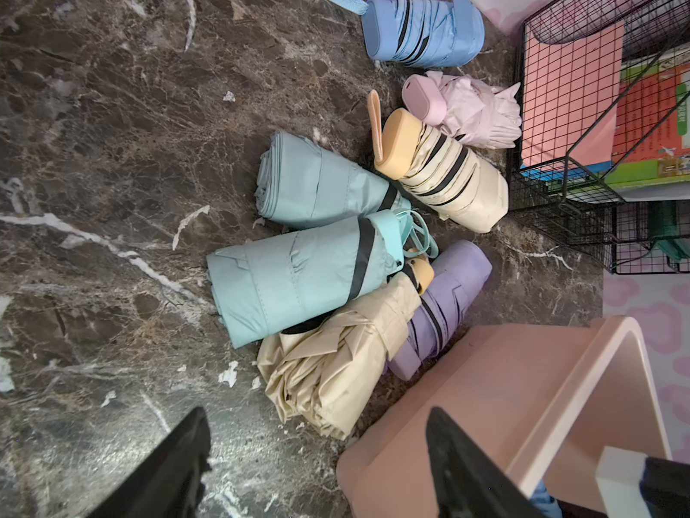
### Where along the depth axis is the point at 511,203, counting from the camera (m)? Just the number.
0.457

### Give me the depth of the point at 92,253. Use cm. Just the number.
18.1

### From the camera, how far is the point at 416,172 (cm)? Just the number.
26.4

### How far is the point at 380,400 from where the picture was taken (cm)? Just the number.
30.8

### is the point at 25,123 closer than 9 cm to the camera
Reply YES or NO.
NO

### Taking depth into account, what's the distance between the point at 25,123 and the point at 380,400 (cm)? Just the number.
35.6

